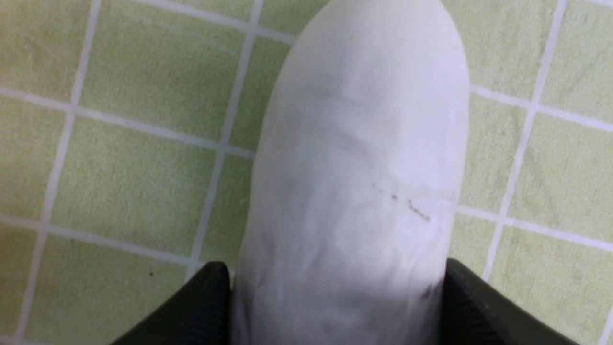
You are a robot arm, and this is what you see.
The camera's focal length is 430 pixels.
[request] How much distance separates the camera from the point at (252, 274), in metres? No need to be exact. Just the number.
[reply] 0.09
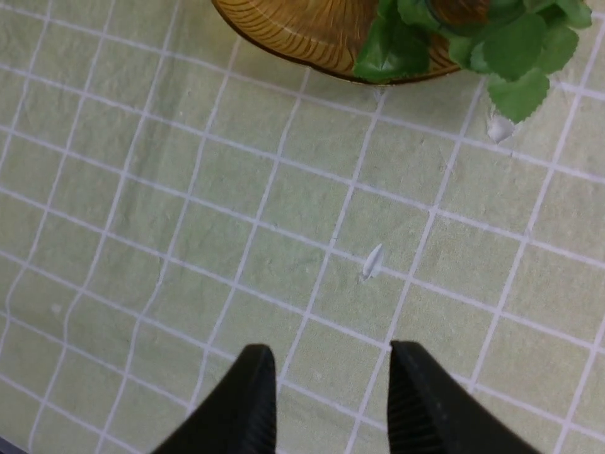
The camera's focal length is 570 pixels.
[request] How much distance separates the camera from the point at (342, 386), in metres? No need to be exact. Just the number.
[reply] 0.32
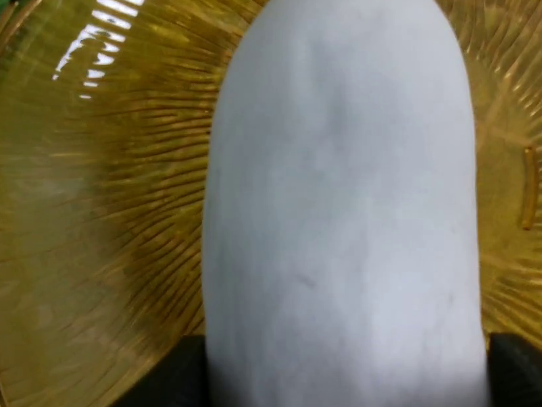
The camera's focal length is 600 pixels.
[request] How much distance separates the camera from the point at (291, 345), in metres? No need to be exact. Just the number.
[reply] 0.09
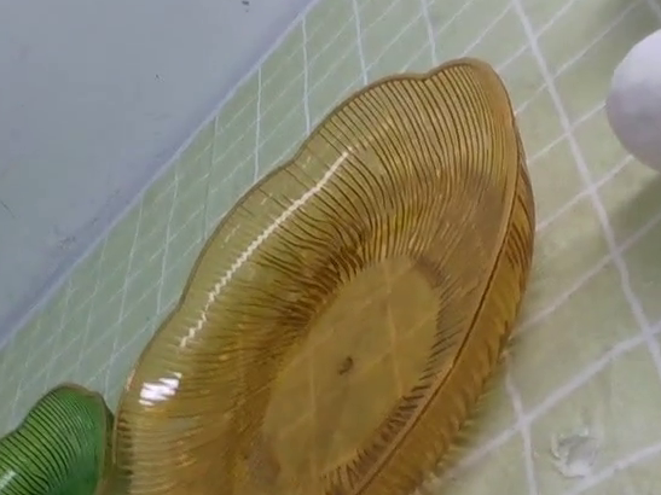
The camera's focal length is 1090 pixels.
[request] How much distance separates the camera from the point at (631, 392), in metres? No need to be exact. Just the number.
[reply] 0.32
